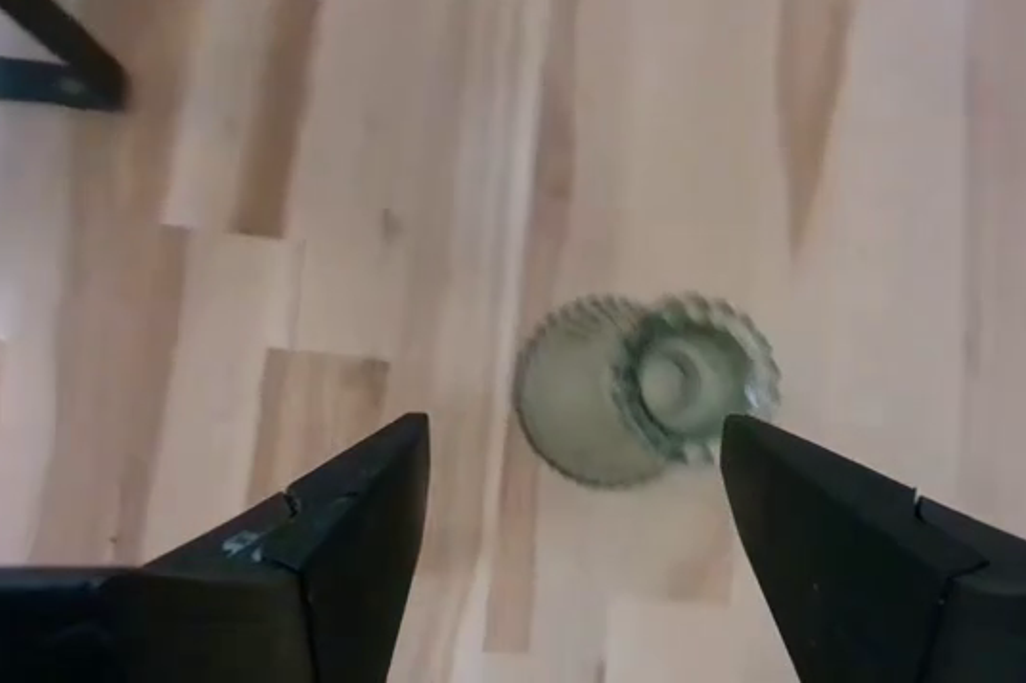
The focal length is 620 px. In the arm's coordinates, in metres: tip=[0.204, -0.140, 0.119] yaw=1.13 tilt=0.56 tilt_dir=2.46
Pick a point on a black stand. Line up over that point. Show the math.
Black stand: pixel (83, 83)
Spot straight below the gripper: (498, 461)
Gap right in the picture: about -0.156 m
Gap up in the picture: about 0.136 m
Picture right, in the arm's axes = (cos(yaw), sin(yaw)) = (cos(1.13), sin(1.13)) = (0.427, 0.904)
Picture up, in the arm's axes = (-sin(yaw), cos(yaw)) = (-0.904, 0.427)
Move = gap right * picture right + gap up * picture up = -0.156 * (0.427, 0.904) + 0.136 * (-0.904, 0.427) = (-0.190, -0.083) m
New position = tip + move = (0.204, -0.140) + (-0.190, -0.083) = (0.014, -0.223) m
Distance to move = sqrt((-0.190)^2 + (-0.083)^2) = 0.207 m
Lined up before the move (within 0.02 m)? 0.207 >= 0.02, so no
